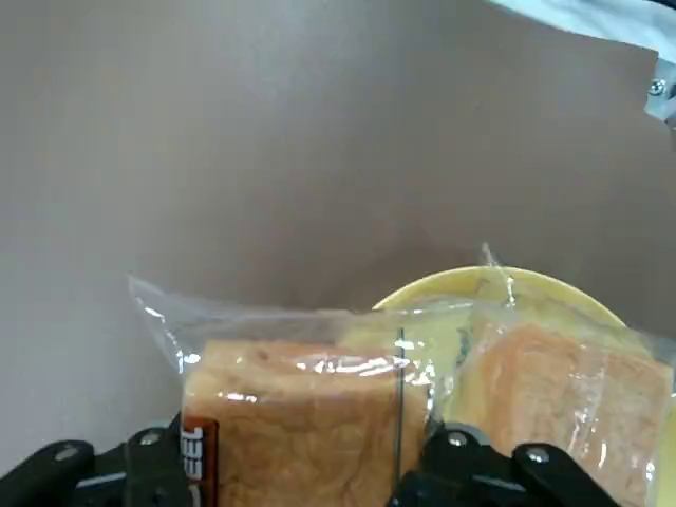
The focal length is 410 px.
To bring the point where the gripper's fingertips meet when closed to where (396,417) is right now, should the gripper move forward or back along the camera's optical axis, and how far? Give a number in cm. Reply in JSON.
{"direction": "back", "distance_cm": 4.7}

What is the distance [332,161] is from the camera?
22.7 cm

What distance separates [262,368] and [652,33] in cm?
31.4

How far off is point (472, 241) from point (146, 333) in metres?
0.18

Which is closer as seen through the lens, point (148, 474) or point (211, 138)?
point (148, 474)

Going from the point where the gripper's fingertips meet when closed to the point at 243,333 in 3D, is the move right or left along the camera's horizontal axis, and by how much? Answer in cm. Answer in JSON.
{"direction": "left", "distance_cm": 3.1}

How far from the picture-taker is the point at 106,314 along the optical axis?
0.681 feet

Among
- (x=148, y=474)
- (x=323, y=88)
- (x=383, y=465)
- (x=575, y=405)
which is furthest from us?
(x=323, y=88)

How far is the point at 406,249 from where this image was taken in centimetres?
22.1

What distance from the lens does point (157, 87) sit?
229 mm

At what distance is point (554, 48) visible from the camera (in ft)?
0.80

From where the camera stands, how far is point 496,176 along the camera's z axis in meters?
0.23

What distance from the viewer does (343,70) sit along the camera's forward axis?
0.24 metres

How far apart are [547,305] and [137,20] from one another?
0.895 ft

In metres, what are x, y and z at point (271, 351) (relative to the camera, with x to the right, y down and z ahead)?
(-0.020, 0.027, 0.120)

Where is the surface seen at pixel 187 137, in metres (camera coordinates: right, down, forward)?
(-0.084, -0.067, 0.225)

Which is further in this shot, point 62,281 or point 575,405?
point 62,281

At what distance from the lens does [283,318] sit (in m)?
0.18

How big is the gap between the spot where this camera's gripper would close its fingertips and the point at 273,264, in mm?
81

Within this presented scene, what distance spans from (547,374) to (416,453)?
0.288 ft

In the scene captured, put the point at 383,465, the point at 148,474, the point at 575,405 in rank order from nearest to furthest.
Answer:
the point at 148,474, the point at 383,465, the point at 575,405

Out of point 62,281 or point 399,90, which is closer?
point 62,281

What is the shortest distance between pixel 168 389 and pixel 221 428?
11.4 centimetres

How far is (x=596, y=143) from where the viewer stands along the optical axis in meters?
0.24

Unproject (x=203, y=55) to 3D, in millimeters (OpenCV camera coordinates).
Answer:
(-78, -117, 234)

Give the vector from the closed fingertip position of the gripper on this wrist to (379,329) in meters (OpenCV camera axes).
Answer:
(0.024, -0.024, 0.001)

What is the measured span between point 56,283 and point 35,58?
5.09 inches
